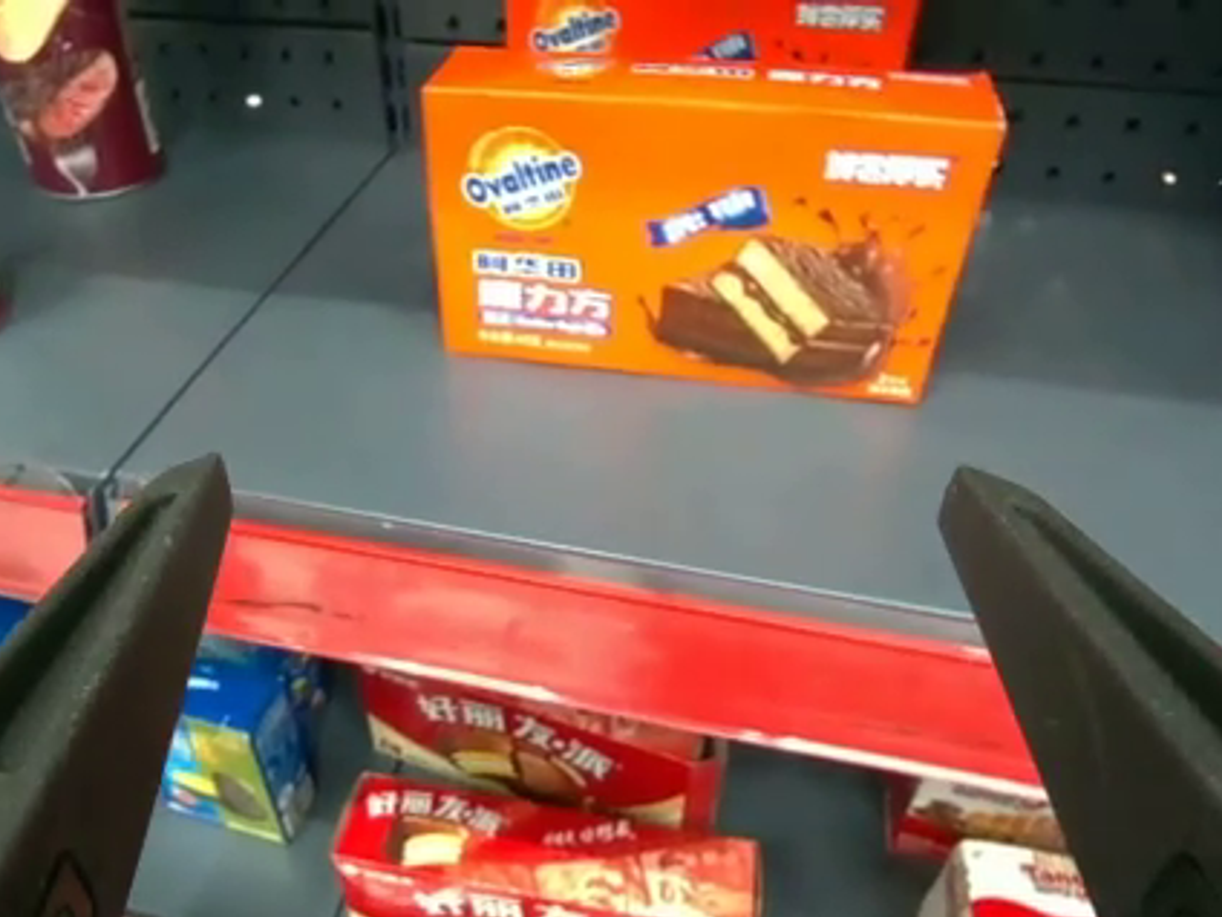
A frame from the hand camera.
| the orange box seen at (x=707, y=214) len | 17.9cm |
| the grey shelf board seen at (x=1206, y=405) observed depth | 34.4cm |
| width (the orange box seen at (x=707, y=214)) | 10.5cm |
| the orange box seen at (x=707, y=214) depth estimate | 31.5cm |
